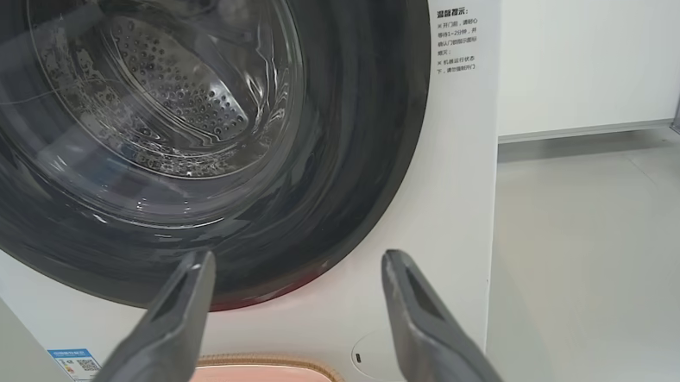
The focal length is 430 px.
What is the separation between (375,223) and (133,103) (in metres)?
0.271

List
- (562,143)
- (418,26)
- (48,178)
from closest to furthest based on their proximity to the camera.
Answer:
(418,26) < (48,178) < (562,143)

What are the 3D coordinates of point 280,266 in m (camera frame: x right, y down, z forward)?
(-0.062, 0.078, 0.432)

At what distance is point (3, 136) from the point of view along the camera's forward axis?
0.402 meters

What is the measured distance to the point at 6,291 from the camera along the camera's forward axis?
49.3cm

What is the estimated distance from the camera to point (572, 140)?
3.881 ft

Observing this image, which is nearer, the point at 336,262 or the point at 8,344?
the point at 336,262

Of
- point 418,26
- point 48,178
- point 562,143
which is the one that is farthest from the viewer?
point 562,143

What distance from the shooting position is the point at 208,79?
1.380 feet

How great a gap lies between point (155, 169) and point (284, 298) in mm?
199

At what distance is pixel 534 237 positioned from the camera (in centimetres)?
85.0

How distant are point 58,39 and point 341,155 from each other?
11.11 inches

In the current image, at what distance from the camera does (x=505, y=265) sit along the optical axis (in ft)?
2.577

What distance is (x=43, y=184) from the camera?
42.5cm

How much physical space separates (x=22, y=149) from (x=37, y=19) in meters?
0.125

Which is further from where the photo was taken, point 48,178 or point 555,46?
point 555,46

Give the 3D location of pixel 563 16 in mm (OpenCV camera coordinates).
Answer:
(438, -340, 909)

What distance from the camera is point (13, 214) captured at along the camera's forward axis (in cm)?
42.1

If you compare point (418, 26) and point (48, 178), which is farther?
point (48, 178)

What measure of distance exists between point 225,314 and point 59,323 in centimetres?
23.5

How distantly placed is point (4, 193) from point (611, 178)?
111.5 centimetres

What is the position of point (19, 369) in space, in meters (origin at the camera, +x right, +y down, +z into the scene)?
(-0.644, 0.354, 0.761)

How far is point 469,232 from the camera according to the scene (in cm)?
43.8
